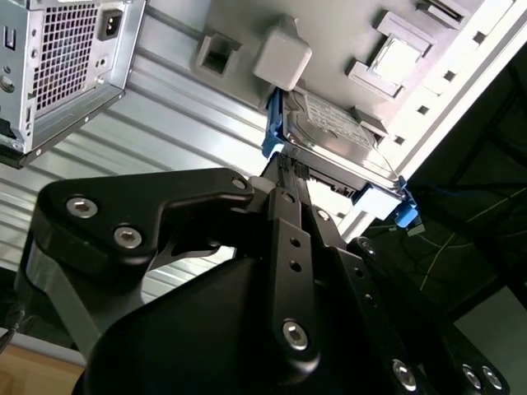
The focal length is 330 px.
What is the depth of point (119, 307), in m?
0.068
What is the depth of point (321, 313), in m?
0.083
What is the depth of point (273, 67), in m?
0.195
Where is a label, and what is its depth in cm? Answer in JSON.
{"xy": [326, 117], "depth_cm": 28.0}
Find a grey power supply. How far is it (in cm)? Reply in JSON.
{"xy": [67, 51], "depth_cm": 23.5}
